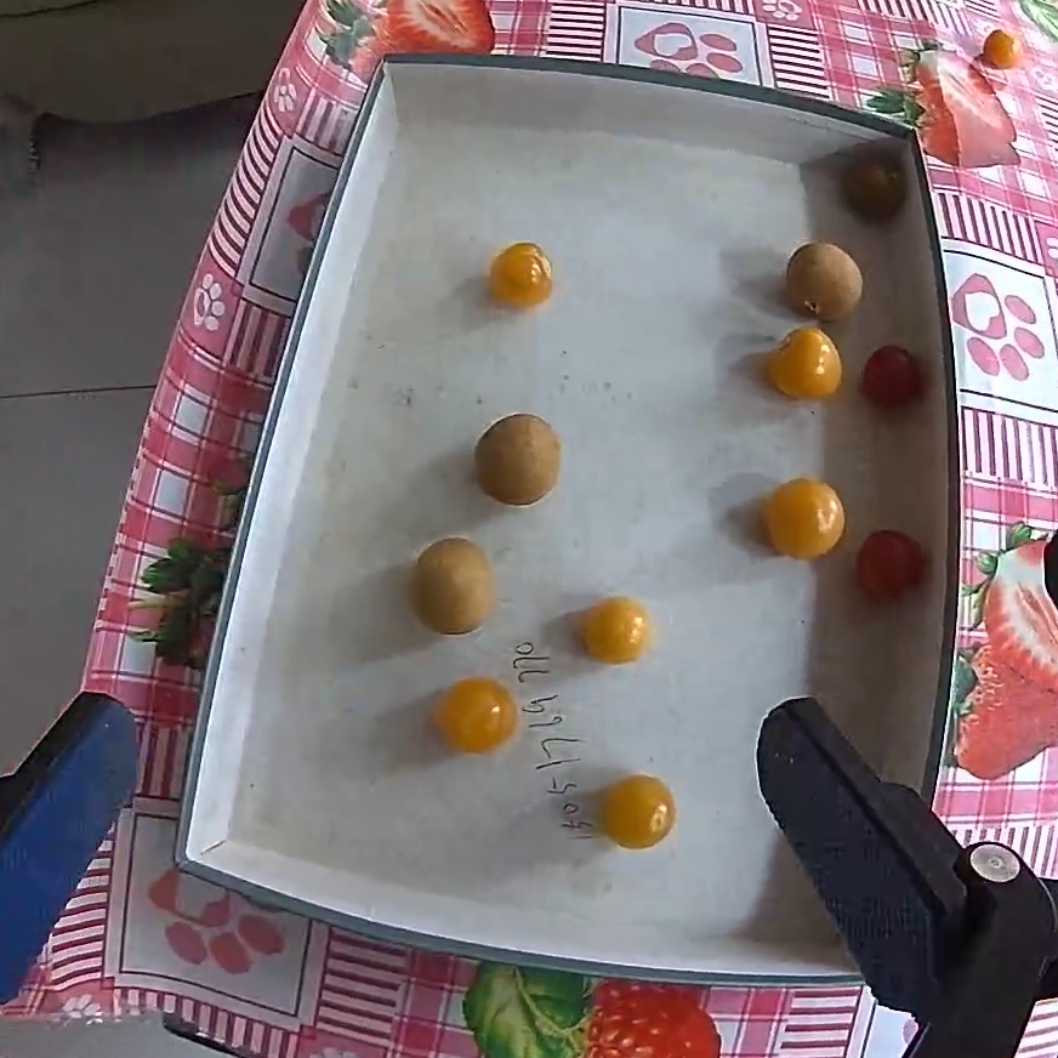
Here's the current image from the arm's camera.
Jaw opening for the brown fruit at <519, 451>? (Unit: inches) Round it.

Around 1 in

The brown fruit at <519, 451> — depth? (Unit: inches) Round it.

Around 8 in

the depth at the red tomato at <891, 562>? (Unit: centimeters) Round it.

Around 20 cm

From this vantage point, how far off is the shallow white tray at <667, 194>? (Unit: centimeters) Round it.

Around 26 cm

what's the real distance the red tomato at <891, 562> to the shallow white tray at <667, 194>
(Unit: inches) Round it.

Around 6 in

